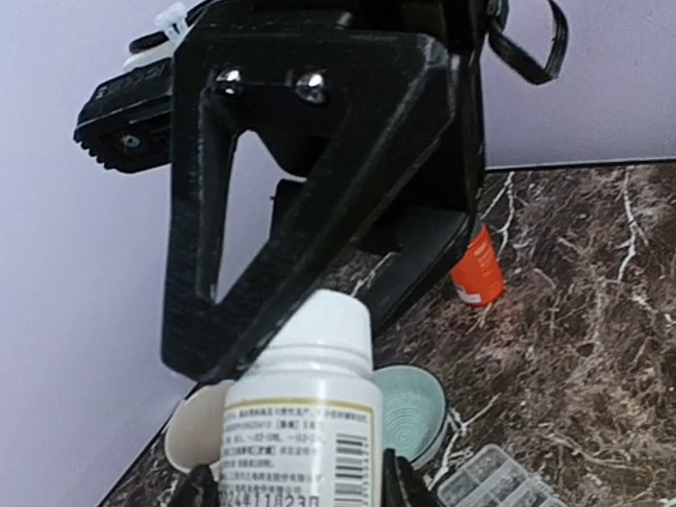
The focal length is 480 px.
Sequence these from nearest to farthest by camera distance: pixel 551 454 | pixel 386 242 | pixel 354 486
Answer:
1. pixel 354 486
2. pixel 386 242
3. pixel 551 454

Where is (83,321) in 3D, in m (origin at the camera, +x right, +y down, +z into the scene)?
(-0.319, 0.090, 0.549)

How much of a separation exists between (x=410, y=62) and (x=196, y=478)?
8.9 cm

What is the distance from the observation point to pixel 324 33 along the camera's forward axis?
0.300 ft

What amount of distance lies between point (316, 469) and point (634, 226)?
53.7 cm

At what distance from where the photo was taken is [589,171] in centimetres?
58.9

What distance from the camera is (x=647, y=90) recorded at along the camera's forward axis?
54.0 cm

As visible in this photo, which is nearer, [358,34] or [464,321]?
[358,34]

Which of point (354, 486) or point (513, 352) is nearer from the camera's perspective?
point (354, 486)

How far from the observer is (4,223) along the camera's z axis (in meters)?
0.471

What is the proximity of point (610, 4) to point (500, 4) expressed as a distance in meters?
0.505

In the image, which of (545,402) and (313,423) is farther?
(545,402)

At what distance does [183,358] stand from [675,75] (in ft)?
2.213

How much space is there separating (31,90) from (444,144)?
0.567 m

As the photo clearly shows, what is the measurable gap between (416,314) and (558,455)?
0.248 m

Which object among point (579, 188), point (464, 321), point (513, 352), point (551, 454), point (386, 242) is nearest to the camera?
point (386, 242)

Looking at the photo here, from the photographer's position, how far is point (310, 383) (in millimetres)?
87

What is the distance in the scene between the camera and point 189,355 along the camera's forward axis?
3.60 inches

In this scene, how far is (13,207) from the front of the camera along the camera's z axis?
0.479m

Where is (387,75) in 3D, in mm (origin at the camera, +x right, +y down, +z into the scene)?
(10, -33, 86)

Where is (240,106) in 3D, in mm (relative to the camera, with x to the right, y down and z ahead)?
(-23, -34, 108)

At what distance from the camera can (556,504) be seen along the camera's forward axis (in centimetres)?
32.0

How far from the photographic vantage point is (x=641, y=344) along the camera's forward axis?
383mm
